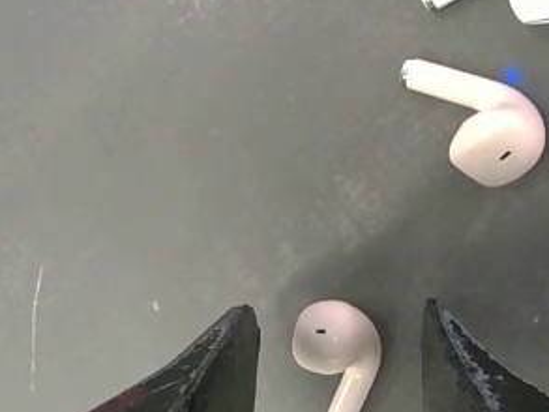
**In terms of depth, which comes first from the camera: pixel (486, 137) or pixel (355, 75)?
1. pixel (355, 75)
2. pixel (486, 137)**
2. pixel (486, 137)

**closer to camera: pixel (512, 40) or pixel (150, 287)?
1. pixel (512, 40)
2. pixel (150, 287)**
1. pixel (512, 40)

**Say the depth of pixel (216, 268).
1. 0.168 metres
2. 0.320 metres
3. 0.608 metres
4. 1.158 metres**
1. 0.168 metres

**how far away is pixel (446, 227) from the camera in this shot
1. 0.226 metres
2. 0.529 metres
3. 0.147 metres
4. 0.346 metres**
3. 0.147 metres

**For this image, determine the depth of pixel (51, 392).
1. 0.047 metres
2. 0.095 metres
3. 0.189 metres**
3. 0.189 metres

